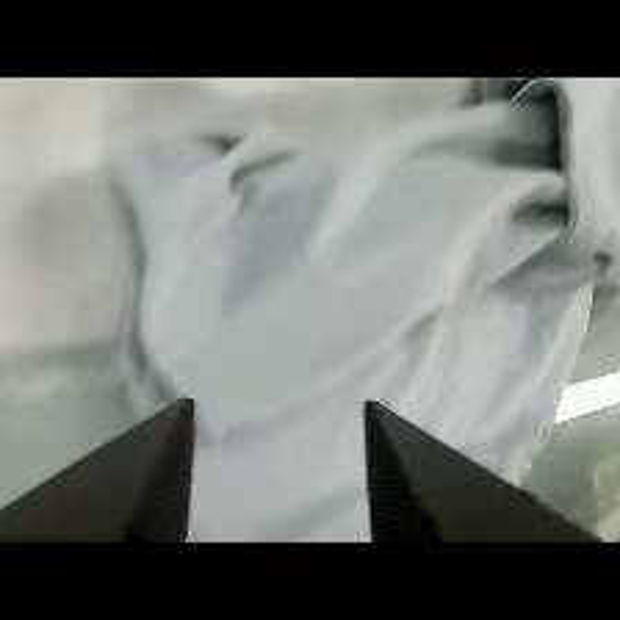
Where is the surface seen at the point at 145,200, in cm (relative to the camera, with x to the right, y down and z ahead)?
(-6.5, -5.5, 30.4)

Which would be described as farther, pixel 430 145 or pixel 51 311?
pixel 430 145

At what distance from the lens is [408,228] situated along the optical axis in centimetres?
40.4

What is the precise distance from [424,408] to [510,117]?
202 millimetres

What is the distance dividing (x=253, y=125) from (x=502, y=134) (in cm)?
19.4

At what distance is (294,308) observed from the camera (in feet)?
1.213

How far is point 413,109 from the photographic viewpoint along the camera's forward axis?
1.296 ft

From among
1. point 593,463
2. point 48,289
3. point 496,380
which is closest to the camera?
point 48,289

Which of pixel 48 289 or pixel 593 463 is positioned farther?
pixel 593 463

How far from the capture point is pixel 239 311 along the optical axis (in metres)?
0.348

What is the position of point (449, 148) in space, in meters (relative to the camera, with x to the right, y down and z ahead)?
(0.101, -0.109, 0.418)

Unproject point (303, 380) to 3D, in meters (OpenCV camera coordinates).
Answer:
(0.008, 0.034, 0.381)

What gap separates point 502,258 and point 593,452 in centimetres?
27.5

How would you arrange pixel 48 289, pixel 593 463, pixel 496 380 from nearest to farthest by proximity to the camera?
pixel 48 289 → pixel 496 380 → pixel 593 463

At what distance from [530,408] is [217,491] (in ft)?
0.929

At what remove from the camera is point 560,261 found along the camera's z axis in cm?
51.1

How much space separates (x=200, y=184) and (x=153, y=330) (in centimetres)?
7.4

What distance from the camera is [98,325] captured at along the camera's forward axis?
0.303 metres

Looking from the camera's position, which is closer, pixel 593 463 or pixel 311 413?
pixel 311 413

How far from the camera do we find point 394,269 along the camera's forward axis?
0.401m

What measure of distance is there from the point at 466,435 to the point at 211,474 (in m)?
0.214

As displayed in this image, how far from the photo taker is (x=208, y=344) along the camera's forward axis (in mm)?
341

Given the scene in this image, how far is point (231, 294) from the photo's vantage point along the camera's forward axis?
0.343m
